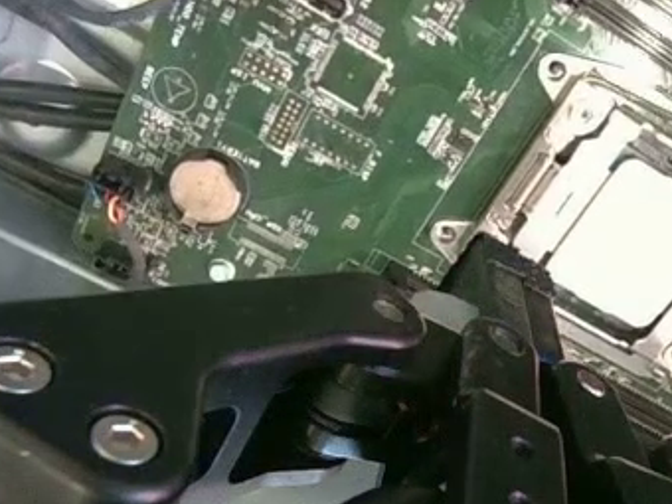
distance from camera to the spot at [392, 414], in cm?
11.3 cm.
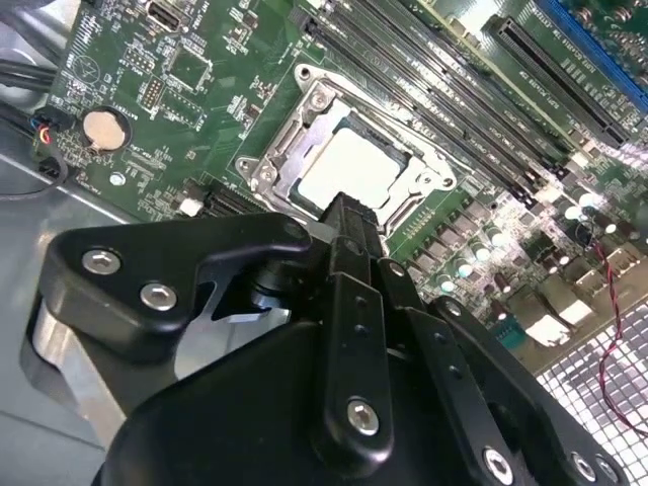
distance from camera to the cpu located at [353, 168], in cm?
20.6 cm.
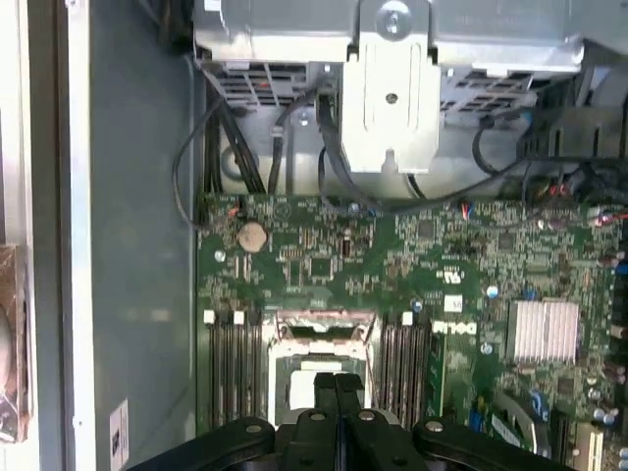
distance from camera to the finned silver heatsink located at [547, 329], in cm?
27.4 cm.
